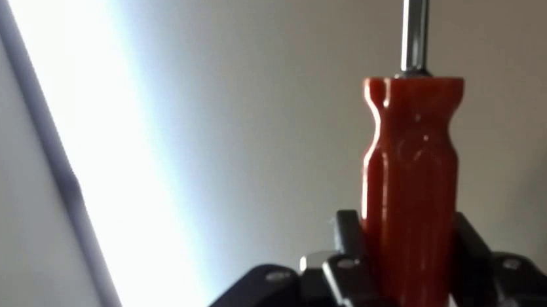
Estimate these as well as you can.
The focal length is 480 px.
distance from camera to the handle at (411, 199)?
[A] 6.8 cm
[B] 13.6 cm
[B] 13.6 cm
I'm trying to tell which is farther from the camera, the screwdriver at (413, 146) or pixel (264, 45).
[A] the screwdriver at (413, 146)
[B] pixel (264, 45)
[B] pixel (264, 45)
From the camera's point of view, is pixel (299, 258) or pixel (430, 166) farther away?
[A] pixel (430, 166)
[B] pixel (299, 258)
[B] pixel (299, 258)
